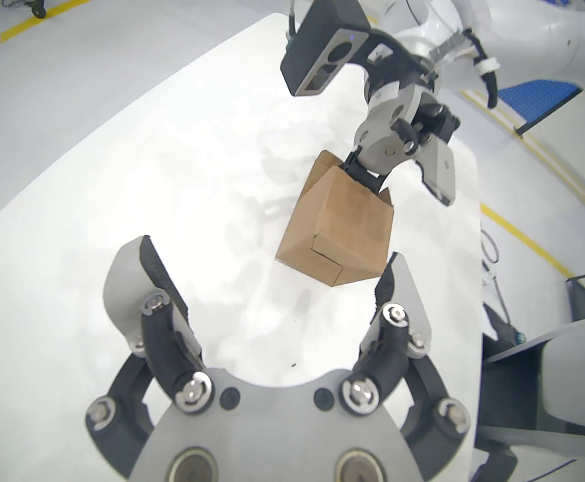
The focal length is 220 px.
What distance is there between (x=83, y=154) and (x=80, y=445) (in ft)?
0.881

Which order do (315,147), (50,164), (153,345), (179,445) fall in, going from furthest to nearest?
(50,164), (315,147), (153,345), (179,445)

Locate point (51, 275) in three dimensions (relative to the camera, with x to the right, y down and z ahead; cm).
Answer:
(-19.9, 2.6, 17.8)

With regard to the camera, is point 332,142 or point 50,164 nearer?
point 332,142

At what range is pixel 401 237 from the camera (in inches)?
13.13

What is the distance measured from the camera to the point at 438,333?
0.953ft

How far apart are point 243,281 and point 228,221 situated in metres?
0.071

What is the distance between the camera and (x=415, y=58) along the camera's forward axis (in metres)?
0.185

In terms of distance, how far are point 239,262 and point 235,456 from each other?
0.643 ft

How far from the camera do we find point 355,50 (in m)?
0.150

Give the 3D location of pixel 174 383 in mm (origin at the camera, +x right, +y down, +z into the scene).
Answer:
(-31, 40, 62)

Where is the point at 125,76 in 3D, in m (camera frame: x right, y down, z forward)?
(-0.772, -0.841, 1.026)

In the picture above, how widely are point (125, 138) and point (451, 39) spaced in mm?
343

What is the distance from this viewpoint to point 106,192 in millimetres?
218

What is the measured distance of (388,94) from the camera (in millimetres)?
192

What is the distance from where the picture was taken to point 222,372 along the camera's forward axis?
0.202 ft

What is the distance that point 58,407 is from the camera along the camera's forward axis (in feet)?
0.485

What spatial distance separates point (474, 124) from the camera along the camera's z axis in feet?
6.505

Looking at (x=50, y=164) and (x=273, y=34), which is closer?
(x=273, y=34)

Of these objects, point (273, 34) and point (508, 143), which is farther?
point (508, 143)

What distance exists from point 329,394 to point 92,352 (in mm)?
206

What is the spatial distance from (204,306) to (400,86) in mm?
273

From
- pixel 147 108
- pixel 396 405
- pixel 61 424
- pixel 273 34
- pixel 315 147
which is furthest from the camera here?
pixel 273 34
